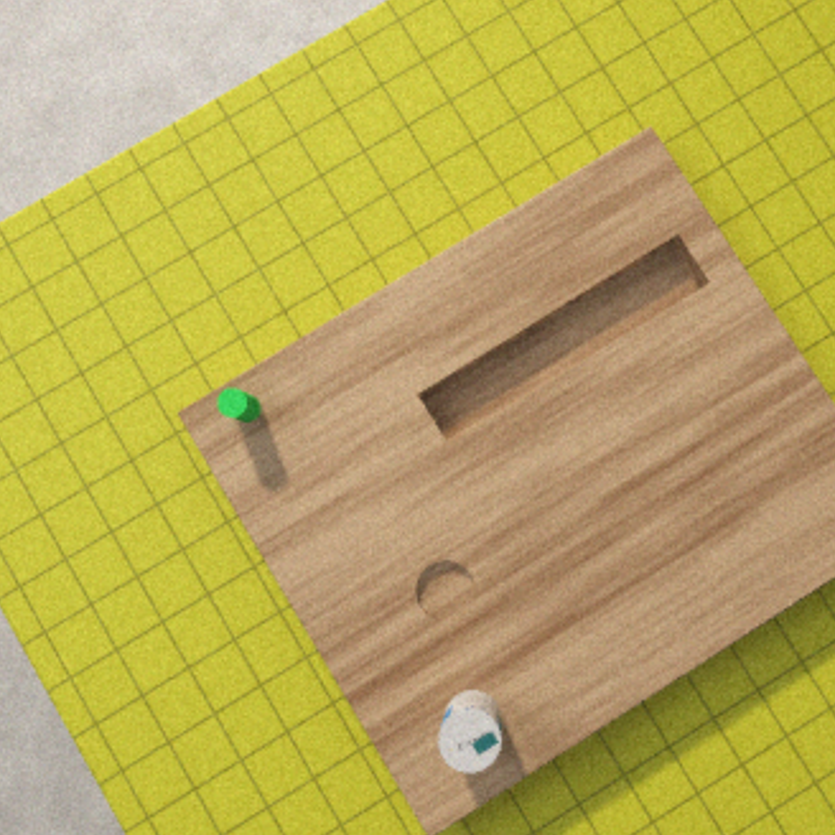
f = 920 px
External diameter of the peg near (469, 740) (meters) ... 0.018 m
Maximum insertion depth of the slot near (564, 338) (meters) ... 0.010 m
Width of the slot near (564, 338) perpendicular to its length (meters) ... 0.020 m
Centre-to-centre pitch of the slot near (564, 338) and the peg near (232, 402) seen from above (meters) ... 0.107 m
